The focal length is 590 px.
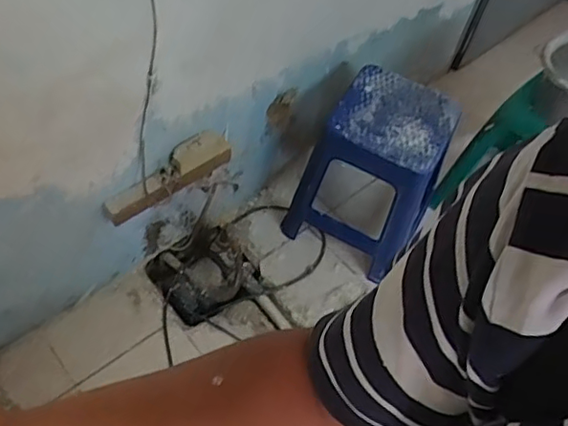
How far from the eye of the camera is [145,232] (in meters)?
1.477

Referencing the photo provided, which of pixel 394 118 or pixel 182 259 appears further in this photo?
pixel 182 259

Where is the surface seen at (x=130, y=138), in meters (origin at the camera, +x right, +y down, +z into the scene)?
(-0.315, -0.152, 1.197)

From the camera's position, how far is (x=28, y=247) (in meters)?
1.263

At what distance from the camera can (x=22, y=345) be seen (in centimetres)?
144.7

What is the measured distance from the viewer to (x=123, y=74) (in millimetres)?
1070

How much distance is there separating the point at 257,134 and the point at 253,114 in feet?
0.268

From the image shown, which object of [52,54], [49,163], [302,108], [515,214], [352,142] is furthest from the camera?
[302,108]

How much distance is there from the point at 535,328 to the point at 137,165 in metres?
1.113

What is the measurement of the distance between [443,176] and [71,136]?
3.747 ft

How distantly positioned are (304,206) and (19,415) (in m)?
1.327

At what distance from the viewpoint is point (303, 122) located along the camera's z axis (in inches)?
61.49

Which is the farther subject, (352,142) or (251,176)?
(251,176)

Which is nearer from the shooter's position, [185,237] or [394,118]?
[394,118]

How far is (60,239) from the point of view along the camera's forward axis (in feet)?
4.228

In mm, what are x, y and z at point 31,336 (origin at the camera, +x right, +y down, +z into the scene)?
(-641, 314, 1465)

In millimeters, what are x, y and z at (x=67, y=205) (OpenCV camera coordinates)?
(-451, -15, 1208)

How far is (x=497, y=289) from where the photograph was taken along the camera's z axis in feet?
0.791

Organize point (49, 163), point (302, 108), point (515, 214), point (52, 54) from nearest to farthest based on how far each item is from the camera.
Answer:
point (515, 214)
point (52, 54)
point (49, 163)
point (302, 108)

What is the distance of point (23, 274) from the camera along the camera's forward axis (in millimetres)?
1318

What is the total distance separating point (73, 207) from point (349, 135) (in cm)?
62.8

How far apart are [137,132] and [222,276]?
578 millimetres

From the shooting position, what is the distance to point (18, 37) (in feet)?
3.156
